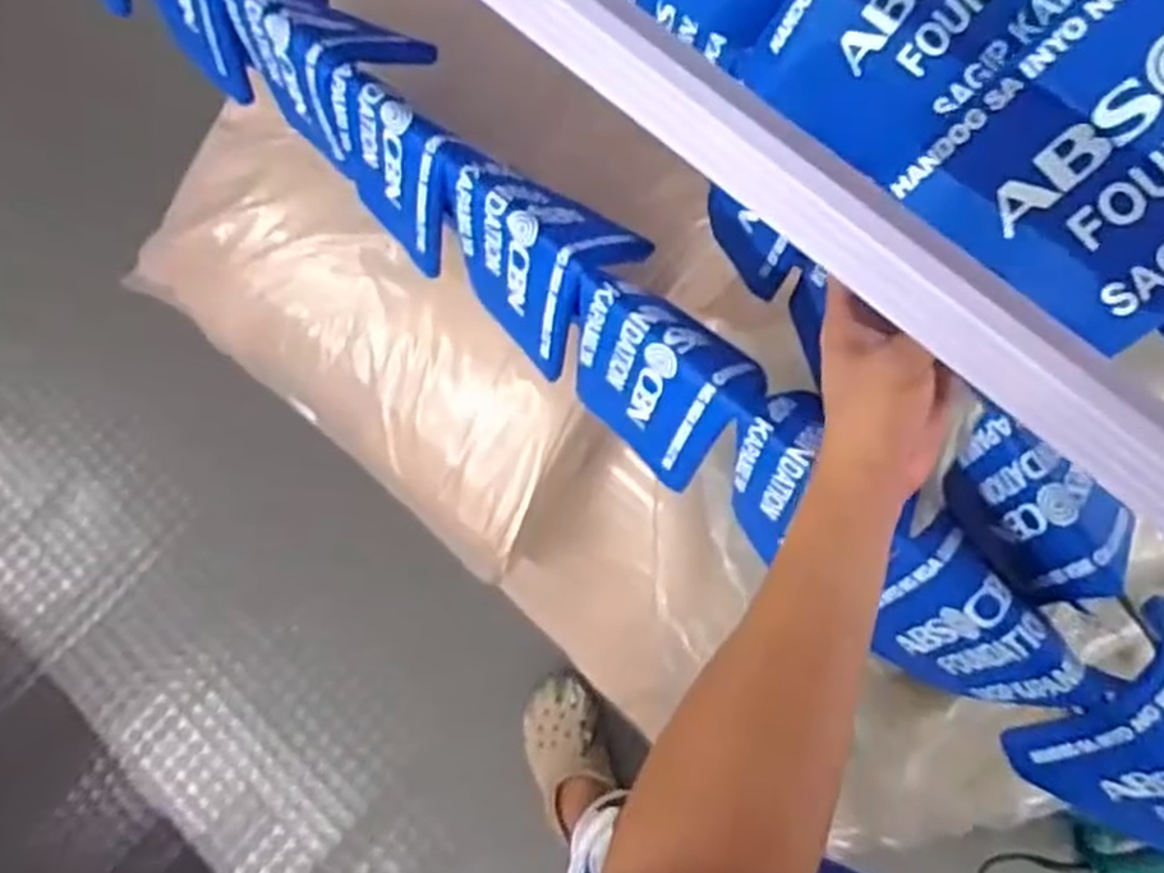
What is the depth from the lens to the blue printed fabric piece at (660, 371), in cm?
75.5
